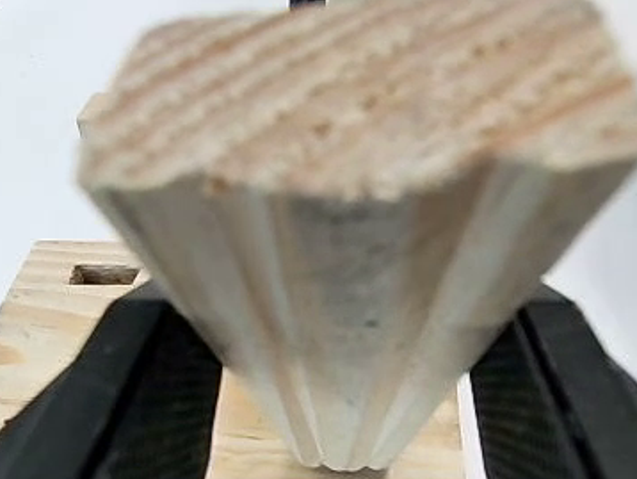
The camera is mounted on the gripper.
- i need the depth for pixel 422,412
- ~98 mm
- Of pixel 164,337 and pixel 43,81, is the latter farther from the camera? Write 1 for yes and 0 for no.
- 1
- is pixel 56,162 behind pixel 424,250 depth-wise
Write 1 for yes and 0 for no.
- 1
- Could you tell me how far apart pixel 56,162 and pixel 141,371 really are?
- ~380 mm
